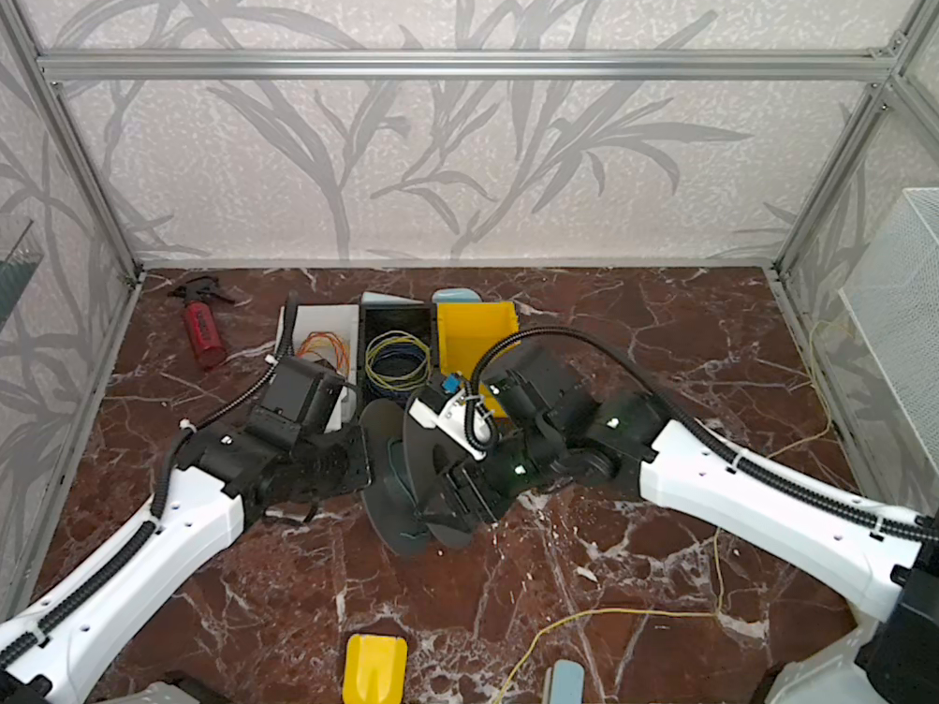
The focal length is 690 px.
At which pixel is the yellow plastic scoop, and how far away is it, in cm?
(375, 667), 80.2 cm
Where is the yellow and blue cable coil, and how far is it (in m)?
(399, 363), 1.086 m
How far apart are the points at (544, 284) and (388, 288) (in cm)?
27.3
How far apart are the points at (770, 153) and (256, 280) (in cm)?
88.8
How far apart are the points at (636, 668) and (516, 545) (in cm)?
19.9
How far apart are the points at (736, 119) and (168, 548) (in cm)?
100.1
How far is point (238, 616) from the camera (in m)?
0.855
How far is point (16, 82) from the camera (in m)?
0.949
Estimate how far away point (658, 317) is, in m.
1.168
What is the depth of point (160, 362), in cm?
110.7
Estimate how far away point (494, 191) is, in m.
1.168
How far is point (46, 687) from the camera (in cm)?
40.7
